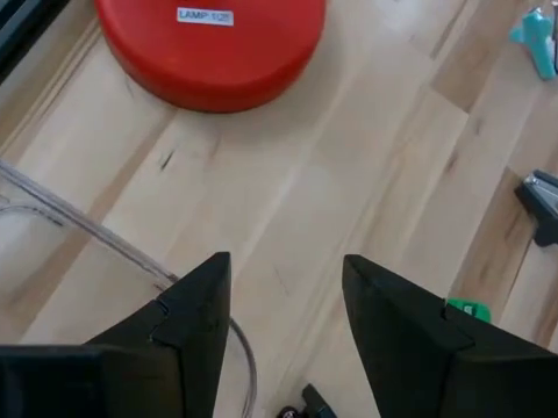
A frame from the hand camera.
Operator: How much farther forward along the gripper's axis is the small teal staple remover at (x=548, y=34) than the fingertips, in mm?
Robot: 220
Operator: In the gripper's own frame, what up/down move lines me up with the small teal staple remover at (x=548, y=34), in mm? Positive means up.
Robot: 87
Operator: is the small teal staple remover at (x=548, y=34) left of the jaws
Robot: No
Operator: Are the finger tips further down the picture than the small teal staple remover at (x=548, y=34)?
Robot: Yes
